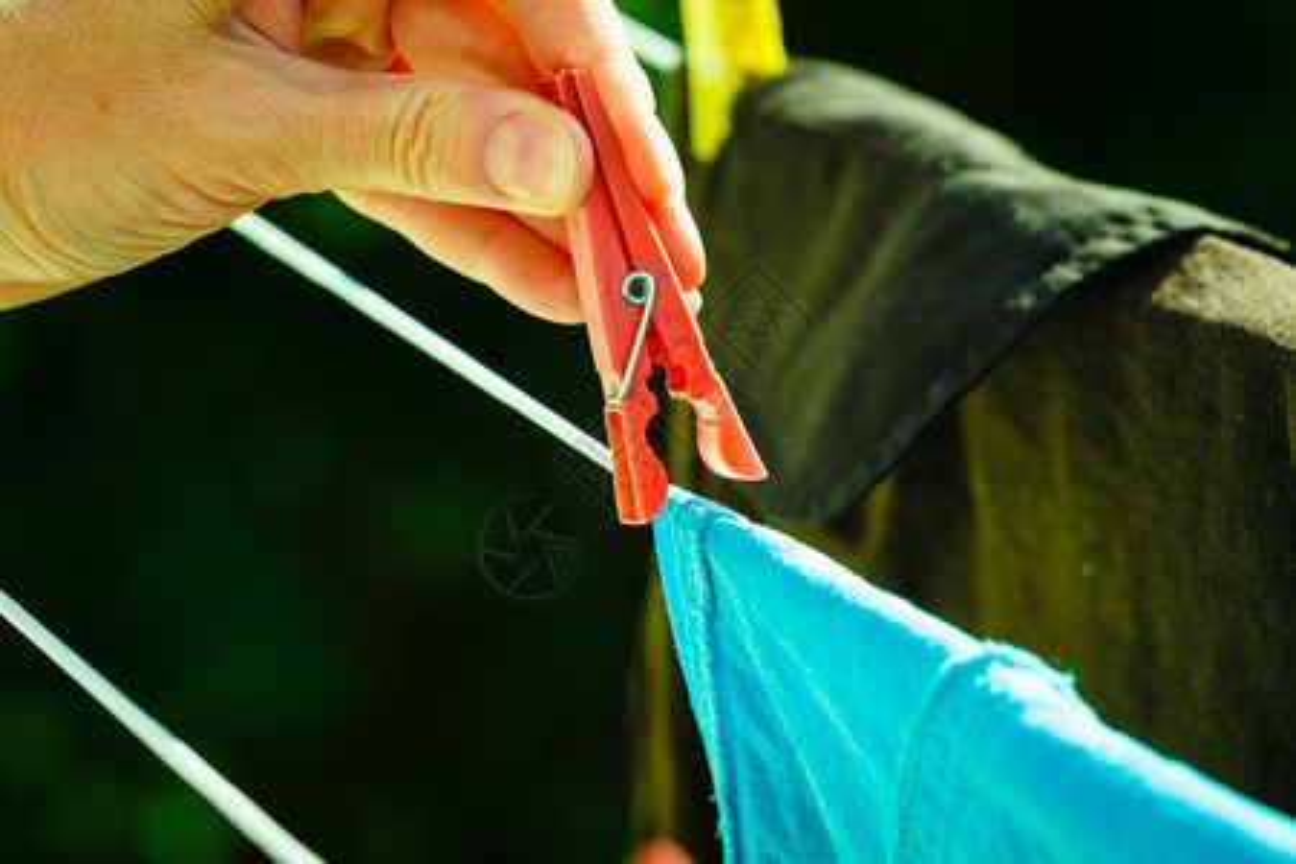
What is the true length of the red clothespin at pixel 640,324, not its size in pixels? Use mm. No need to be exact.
roughly 72 millimeters

